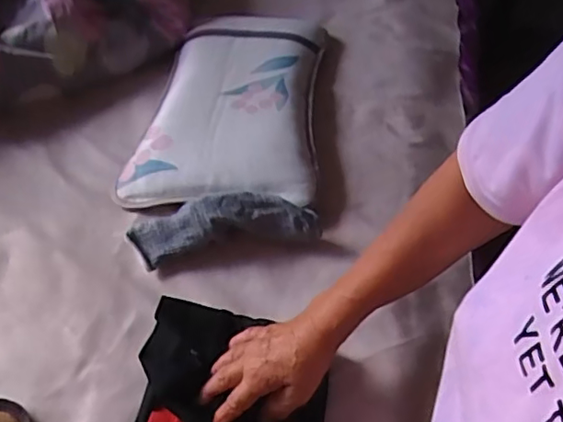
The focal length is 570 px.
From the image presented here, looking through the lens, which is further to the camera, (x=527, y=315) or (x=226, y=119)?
(x=226, y=119)

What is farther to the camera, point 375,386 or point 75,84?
point 75,84

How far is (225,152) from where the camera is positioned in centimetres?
73.4

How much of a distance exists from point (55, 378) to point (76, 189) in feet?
0.902

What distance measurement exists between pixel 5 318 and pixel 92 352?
0.107 meters

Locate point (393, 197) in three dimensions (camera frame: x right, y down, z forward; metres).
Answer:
(0.150, -0.019, 0.762)

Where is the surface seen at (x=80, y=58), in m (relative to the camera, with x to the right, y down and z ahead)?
(-0.312, -0.237, 0.876)

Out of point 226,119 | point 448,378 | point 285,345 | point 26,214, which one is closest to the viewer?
point 448,378

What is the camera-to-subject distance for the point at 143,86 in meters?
0.917

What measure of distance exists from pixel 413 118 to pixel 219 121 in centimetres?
31.4

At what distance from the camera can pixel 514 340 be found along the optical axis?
0.841ft

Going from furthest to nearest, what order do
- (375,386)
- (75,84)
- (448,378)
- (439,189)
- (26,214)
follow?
(75,84) → (26,214) → (375,386) → (439,189) → (448,378)

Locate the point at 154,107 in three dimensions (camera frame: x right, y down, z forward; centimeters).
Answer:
(-18.4, -15.0, 81.8)

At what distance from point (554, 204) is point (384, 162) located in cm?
54.8

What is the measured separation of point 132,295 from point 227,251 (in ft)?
0.385

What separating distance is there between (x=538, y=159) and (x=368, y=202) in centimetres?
43.6

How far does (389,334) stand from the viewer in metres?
0.616

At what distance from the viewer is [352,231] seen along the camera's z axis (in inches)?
28.08

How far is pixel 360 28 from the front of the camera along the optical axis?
1.093 m

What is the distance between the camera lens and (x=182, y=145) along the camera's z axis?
29.29 inches

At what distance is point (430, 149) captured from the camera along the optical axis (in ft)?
2.803

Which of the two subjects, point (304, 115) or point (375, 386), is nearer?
point (375, 386)

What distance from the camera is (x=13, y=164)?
770 millimetres
